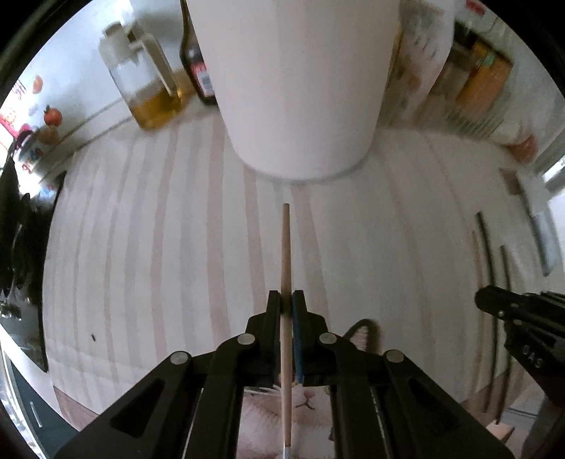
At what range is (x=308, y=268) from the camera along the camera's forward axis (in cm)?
16.8

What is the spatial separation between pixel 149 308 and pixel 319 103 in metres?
0.213

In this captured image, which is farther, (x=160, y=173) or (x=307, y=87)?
(x=160, y=173)

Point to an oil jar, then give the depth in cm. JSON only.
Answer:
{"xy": [148, 81], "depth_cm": 17.2}

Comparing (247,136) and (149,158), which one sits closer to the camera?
(247,136)

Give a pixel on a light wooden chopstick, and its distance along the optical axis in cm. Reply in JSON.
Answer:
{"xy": [285, 247], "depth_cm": 13.9}

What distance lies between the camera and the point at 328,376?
64mm

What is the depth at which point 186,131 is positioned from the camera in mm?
221

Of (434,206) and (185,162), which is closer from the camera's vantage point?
(434,206)

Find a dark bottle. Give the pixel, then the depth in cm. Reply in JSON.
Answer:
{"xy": [198, 67], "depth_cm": 17.0}

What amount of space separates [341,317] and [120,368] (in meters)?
0.224

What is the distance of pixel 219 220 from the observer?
0.602 feet

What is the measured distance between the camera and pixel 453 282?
0.157 metres

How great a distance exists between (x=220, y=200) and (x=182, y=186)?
50 mm

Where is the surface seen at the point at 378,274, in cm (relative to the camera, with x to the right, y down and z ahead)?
(7.7, 2.9, 16.4)

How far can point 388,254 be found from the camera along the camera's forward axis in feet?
0.552

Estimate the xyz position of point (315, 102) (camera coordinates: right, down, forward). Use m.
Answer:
(0.018, -0.084, 0.111)

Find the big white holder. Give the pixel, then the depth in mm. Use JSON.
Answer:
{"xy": [296, 88], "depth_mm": 102}

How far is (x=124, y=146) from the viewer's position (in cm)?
22.7

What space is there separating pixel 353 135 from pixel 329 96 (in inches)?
1.89

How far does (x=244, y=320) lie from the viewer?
15.8 centimetres
